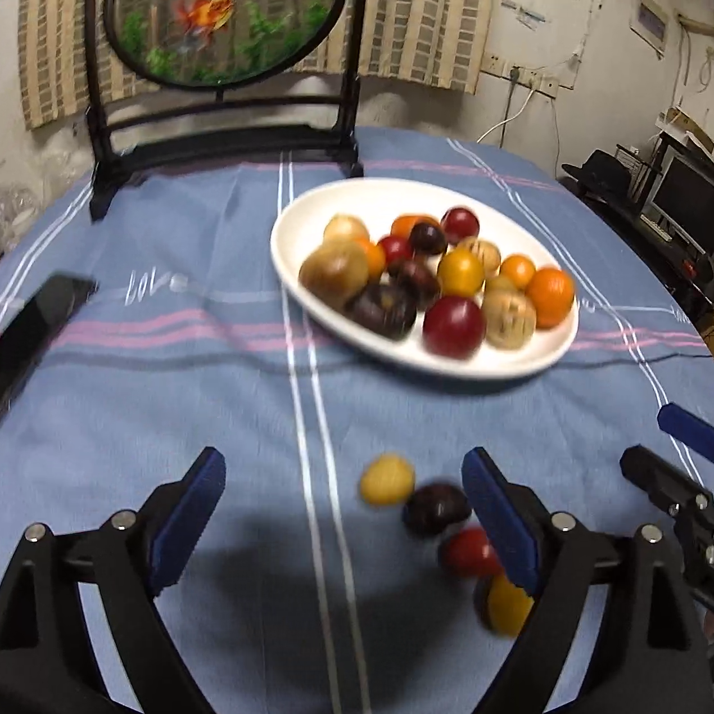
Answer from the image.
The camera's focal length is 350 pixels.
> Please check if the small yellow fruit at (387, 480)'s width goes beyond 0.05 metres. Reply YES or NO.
NO
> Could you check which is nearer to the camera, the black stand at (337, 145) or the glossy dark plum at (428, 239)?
The glossy dark plum
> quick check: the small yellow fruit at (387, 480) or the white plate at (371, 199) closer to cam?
The small yellow fruit
